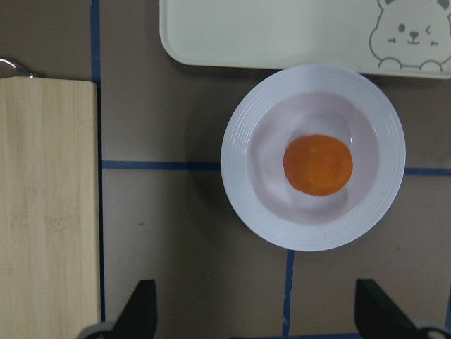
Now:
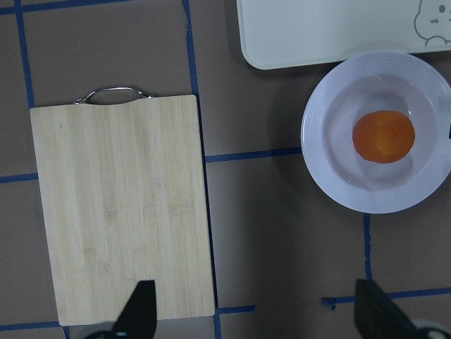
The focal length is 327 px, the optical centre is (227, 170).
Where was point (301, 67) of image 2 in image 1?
[234, 67]
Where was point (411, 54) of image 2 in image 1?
[361, 73]
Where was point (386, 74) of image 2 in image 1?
[330, 91]
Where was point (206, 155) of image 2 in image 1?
[104, 159]
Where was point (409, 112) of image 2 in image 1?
[351, 140]
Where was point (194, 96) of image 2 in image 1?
[92, 83]
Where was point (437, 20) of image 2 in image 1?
[394, 40]
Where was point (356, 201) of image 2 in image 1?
[278, 236]
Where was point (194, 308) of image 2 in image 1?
out of view
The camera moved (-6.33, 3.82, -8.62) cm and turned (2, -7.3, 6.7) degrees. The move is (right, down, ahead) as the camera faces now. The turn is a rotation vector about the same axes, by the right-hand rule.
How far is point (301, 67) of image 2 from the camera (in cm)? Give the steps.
Same point in image 1: (234, 67)
Lens distortion: small
With the camera's turn undone = (234, 67) rotated by (-2, 7.3, -6.7) degrees = (264, 76)
Shift in x = 264 − 301 = -37 px
Pixels from centre = 264 − 227 = 37 px
Depth = (focal length × move right − pixels from centre × move ahead) ÷ shift = (327 × (-6.33) − 37 × (-8.62)) ÷ (-37) = (-2069.91 − (-318.94)) ÷ (-37) = -1750.97 ÷ (-37) = 47.3 cm
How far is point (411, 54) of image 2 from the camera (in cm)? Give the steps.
Same point in image 1: (361, 73)
Lens distortion: small
With the camera's turn undone = (361, 73) rotated by (-2, 7.3, -6.7) degrees = (398, 62)
Shift in x = 398 − 411 = -13 px
Pixels from centre = 398 − 227 = 171 px
Depth = (focal length × move right − pixels from centre × move ahead) ÷ shift = (327 × (-6.33) − 171 × (-8.62)) ÷ (-13) = (-2069.91 − (-1474.02)) ÷ (-13) = -595.89 ÷ (-13) = 45.8 cm
